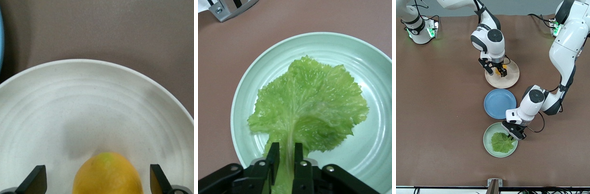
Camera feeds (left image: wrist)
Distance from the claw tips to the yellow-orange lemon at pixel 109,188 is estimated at 28 mm.
